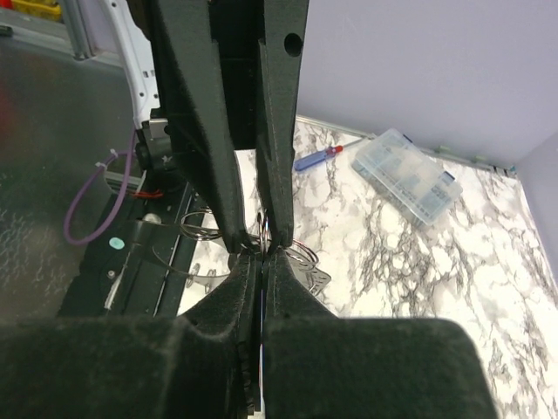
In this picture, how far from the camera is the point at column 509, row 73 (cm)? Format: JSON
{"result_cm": 66.8}
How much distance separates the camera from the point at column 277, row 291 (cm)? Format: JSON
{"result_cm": 9.4}
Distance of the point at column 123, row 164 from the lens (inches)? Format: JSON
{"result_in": 23.7}
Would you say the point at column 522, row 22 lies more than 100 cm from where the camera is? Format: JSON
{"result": false}
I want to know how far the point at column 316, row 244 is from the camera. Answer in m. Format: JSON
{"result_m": 0.608}
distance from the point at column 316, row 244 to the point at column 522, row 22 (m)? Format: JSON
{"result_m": 0.528}
